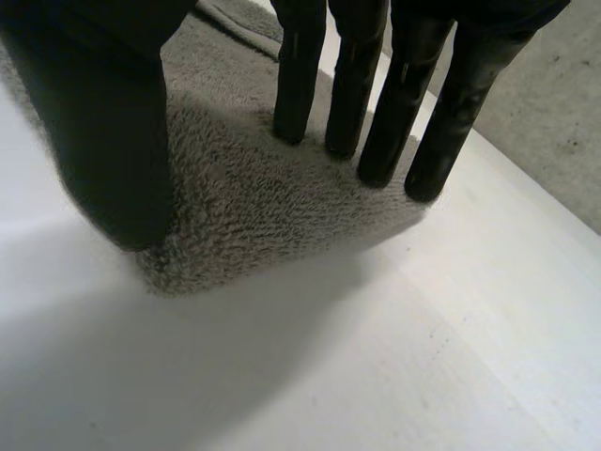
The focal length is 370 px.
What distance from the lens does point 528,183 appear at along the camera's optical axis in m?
0.586

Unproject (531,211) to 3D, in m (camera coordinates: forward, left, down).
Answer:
(0.524, -0.335, -0.015)

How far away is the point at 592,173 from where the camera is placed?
0.566 meters

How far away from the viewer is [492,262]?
0.384 m

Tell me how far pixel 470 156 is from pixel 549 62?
0.203 metres

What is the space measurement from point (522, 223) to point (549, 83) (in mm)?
259

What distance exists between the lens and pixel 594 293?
0.446 m

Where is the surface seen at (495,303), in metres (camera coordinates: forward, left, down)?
(0.341, -0.184, 0.076)

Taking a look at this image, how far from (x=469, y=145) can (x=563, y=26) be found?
0.219 m

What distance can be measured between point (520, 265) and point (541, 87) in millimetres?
348

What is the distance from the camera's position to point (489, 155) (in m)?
0.594

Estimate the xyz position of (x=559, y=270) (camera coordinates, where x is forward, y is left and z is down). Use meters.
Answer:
(0.447, -0.319, 0.058)

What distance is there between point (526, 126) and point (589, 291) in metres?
0.296

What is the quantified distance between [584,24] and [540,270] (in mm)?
392

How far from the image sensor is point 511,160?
632mm

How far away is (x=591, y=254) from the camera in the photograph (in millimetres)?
517

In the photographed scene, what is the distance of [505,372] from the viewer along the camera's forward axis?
288mm

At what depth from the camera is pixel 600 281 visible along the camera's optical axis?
0.473 meters
